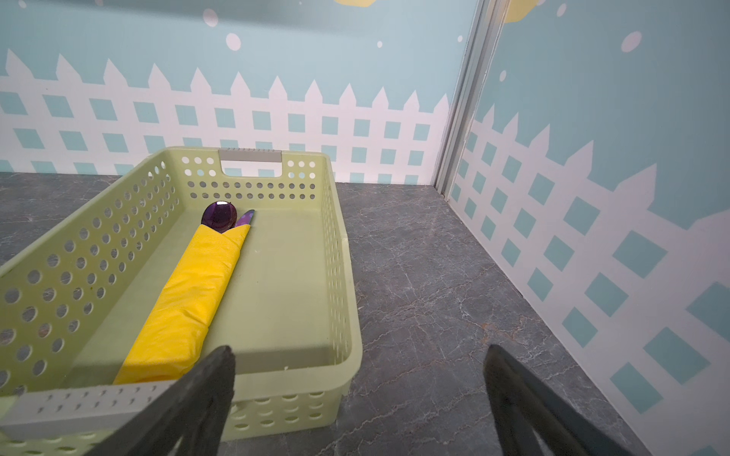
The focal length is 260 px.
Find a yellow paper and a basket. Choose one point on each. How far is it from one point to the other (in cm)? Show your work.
Yellow paper: at (163, 355), depth ≈ 18.0 cm
Basket: at (82, 284), depth ≈ 19.8 cm
Offset in the image plane ≈ 8.8 cm
Depth offset = 19.8 - 18.0 = 1.8 cm
Total distance = sqrt(offset in the image plane^2 + depth offset^2) = sqrt(8.8^2 + 1.8^2) = 9.0 cm
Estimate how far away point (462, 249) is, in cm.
35.6
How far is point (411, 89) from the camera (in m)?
0.460
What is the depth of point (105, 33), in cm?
36.4
